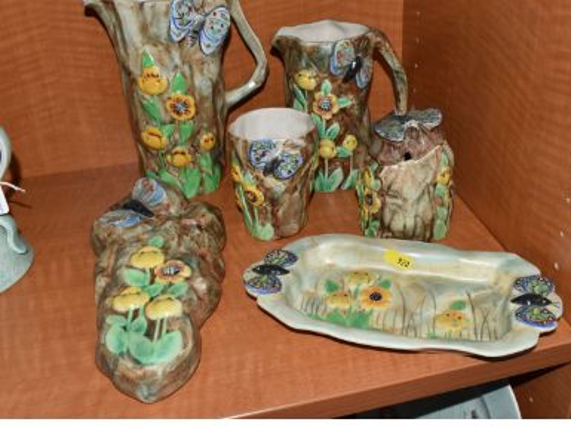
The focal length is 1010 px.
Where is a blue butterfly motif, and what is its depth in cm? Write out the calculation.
Position in the image: (137, 205)
Endpoints: (110, 224), (162, 187)
Size in pixels = √((162 - 110)² + (224 - 187)²) = 64 px
True size ≈ 5.7 cm
Distance = focal length · true size / size in pixels = 1010 · 5.7 / 64 = 90.0 cm
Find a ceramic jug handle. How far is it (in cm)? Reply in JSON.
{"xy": [254, 51], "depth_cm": 97.9}
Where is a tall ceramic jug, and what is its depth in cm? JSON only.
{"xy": [177, 71], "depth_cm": 91.6}
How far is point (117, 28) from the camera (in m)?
0.895
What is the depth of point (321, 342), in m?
0.818
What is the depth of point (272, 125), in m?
0.950
